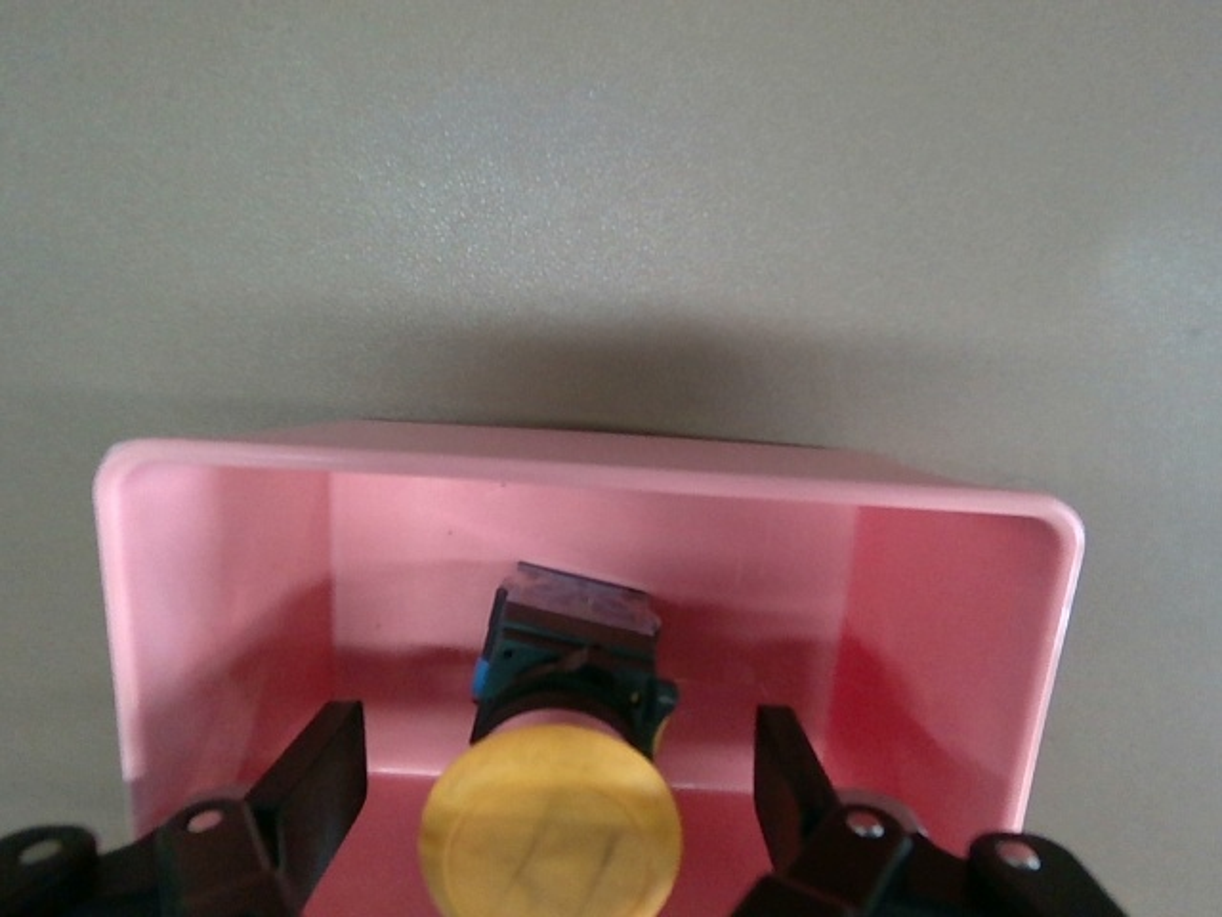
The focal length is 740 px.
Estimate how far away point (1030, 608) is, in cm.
11.6
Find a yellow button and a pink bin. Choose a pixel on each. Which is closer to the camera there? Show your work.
Yellow button: at (554, 820), depth ≈ 10.5 cm
Pink bin: at (298, 568), depth ≈ 16.1 cm
Depths: 10.5 < 16.1
Closer: yellow button
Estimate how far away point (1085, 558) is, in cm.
18.5
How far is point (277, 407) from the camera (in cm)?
17.2
